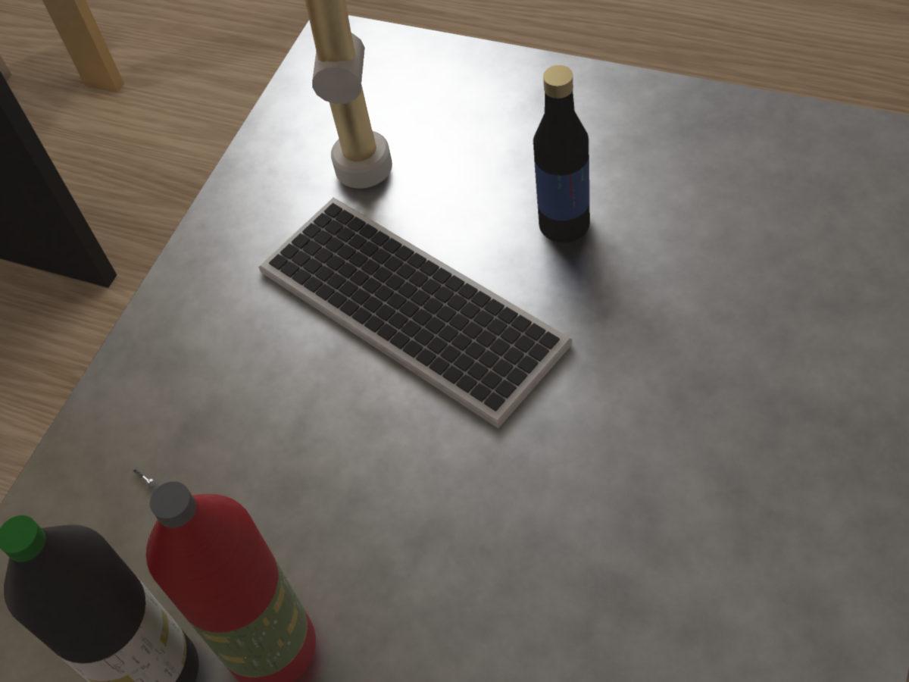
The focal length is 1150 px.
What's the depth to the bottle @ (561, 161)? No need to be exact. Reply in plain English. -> The bottle @ (561, 161) lies at roughly 1.2m from the camera.
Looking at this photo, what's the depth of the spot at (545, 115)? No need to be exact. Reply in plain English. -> From the viewpoint of this photo, the spot at (545, 115) is 1.2m away.
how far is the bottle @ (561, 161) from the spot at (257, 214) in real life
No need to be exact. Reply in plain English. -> The vector from the spot at (257, 214) to the bottle @ (561, 161) has a length of 0.4m.
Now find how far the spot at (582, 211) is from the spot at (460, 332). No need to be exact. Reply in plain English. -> The Euclidean distance from the spot at (460, 332) to the spot at (582, 211) measures 0.2m.
